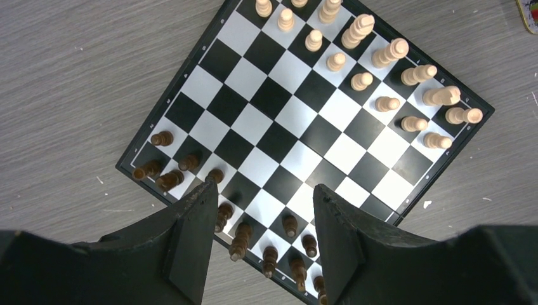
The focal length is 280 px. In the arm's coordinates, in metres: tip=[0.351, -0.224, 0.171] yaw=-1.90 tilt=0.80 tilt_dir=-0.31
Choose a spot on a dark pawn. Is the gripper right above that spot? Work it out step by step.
Dark pawn: pixel (224, 214)
Spot straight below the gripper: (269, 161)
Offset right in the picture: about -0.045 m
Offset up in the picture: about -0.052 m
Picture right, in the arm's axes = (cos(yaw), sin(yaw)) = (cos(-1.90), sin(-1.90)) = (-0.323, -0.946)
Picture up, in the arm's axes = (-sin(yaw), cos(yaw)) = (0.946, -0.323)
Move = offset right * picture right + offset up * picture up = -0.045 * (-0.323, -0.946) + (-0.052) * (0.946, -0.323) = (-0.035, 0.059) m
Goal = tip + move = (0.351, -0.224) + (-0.035, 0.059) = (0.316, -0.165) m
Length of the move = sqrt((-0.035)^2 + 0.059^2) = 0.069 m
Lined up (within 0.02 m)? 0.069 >= 0.02, so no
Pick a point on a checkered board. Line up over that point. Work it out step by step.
Checkered board: pixel (275, 122)
Spot straight below the gripper: (269, 161)
Offset right in the picture: about 0.006 m
Offset up in the picture: about 0.040 m
Picture right, in the arm's axes = (cos(yaw), sin(yaw)) = (cos(-1.90), sin(-1.90)) = (-0.323, -0.946)
Picture up, in the arm's axes = (-sin(yaw), cos(yaw)) = (0.946, -0.323)
Move = offset right * picture right + offset up * picture up = 0.006 * (-0.323, -0.946) + 0.040 * (0.946, -0.323) = (0.036, -0.019) m
Goal = tip + move = (0.351, -0.224) + (0.036, -0.019) = (0.387, -0.243) m
Length of the move = sqrt(0.036^2 + (-0.019)^2) = 0.041 m
Lined up to begin with (within 0.02 m)? 0.041 >= 0.02, so no
